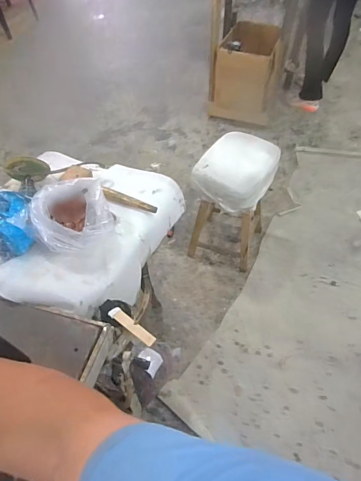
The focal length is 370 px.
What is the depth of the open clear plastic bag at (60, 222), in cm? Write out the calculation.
Edge pixels: (33, 228), (106, 200)
True size ≈ 19.8 cm
Size in the image = √((106 − 33)² + (228 − 200)²) = 78 px
Depth = focal length × true size / size in the image = 370 × 19.8 / 78 = 93.9 cm
